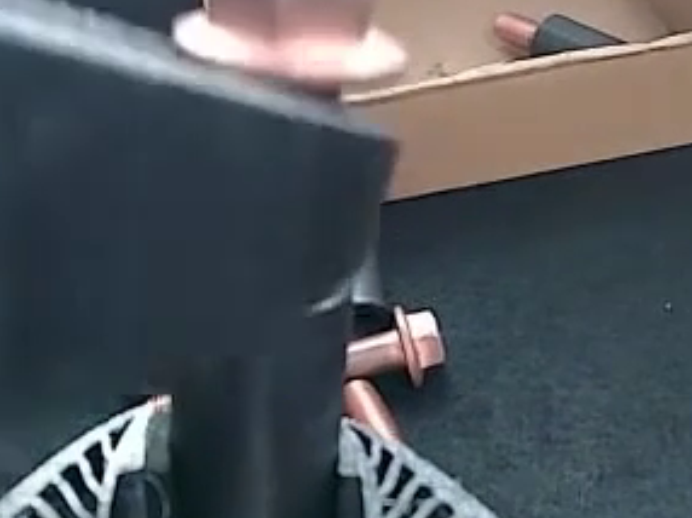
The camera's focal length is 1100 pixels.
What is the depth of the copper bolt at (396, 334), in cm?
27.5
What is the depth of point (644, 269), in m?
0.305
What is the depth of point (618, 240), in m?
0.316
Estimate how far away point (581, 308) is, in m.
0.299
